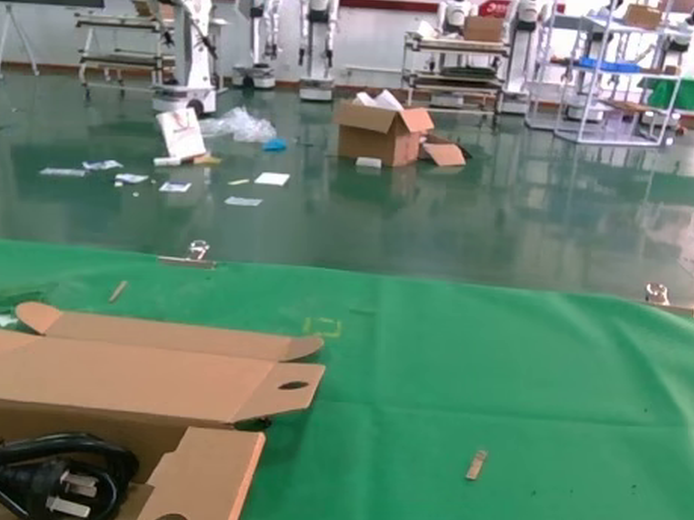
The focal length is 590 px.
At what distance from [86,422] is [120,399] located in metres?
0.028

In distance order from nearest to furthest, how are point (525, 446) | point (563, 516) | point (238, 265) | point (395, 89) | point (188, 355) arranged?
point (563, 516) < point (525, 446) < point (188, 355) < point (238, 265) < point (395, 89)

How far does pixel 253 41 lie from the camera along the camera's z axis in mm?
5740

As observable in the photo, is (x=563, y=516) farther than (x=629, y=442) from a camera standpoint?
No

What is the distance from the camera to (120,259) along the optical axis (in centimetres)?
75.8

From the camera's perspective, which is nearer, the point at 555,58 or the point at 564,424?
the point at 564,424

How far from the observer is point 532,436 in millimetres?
476

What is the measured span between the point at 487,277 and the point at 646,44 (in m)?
3.560

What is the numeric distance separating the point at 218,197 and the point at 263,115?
1.995m

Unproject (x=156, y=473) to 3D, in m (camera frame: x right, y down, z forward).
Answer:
(-0.113, 0.127, 0.346)

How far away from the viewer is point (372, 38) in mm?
5731

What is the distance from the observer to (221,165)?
395.3 cm

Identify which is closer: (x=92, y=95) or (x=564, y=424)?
(x=564, y=424)

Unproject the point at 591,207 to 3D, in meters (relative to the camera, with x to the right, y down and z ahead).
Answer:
(1.486, -0.316, 3.588)

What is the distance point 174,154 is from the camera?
12.739 feet

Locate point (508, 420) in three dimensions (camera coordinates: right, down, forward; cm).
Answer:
(13.7, 13.6, 49.4)

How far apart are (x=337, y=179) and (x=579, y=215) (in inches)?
58.33

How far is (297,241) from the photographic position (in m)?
2.884

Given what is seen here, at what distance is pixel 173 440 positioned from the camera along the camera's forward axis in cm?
39.4

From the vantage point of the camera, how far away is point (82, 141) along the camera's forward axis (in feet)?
13.841

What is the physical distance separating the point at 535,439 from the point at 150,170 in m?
3.629

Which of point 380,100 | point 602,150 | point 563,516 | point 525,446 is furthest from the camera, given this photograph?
point 602,150

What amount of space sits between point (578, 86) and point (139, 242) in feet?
13.540
